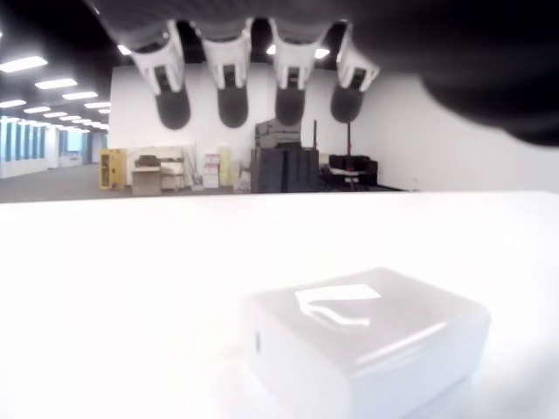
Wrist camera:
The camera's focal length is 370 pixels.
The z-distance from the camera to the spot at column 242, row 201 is 524 mm.
